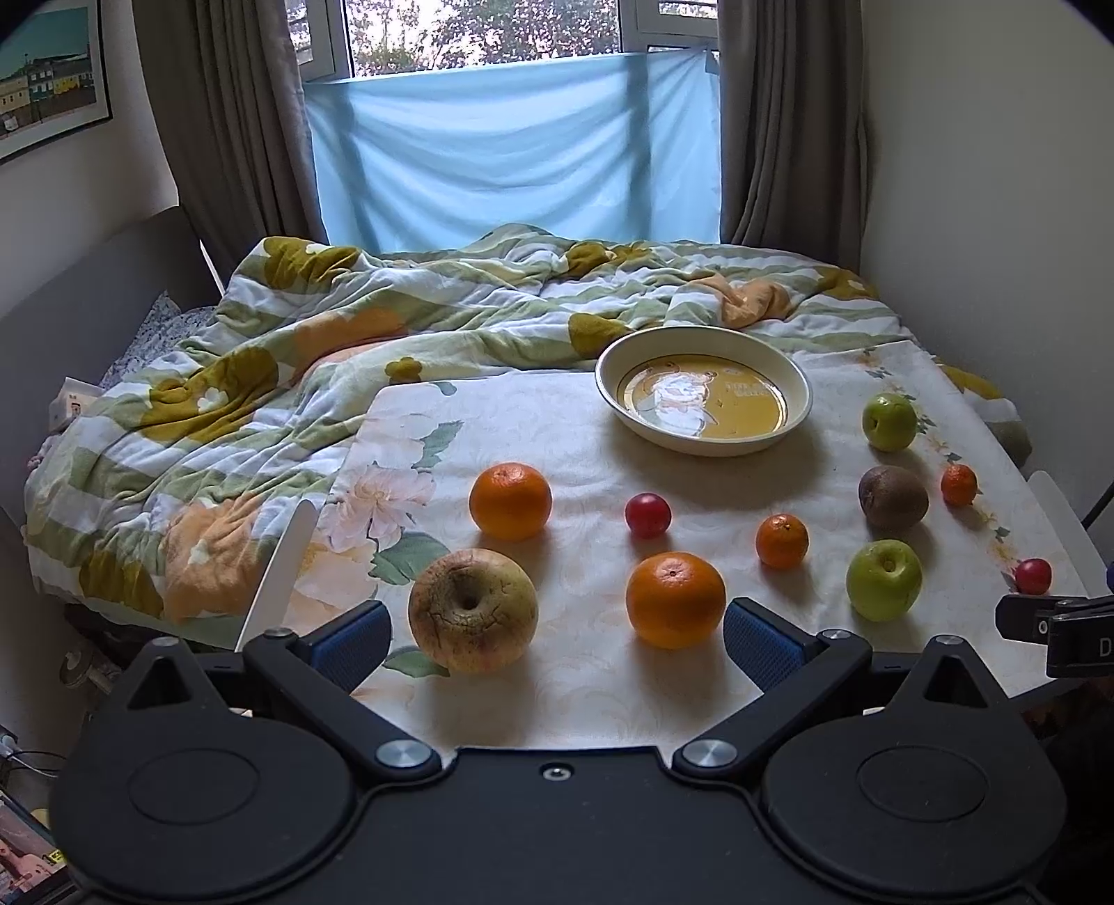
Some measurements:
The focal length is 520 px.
The vector from the rumpled flowered quilt at column 230, row 390 to the cream bowl at column 704, row 399 has a length of 91.2 centimetres.
The segment joining the large orange at column 676, row 599 and the wrinkled yellow apple at column 472, row 611 has a length of 10.9 centimetres.
To grasp the wrinkled yellow apple at column 472, row 611, the gripper must open about 7.1 centimetres.
The estimated depth of the rumpled flowered quilt at column 230, row 390 from the camera is 89.4 centimetres.
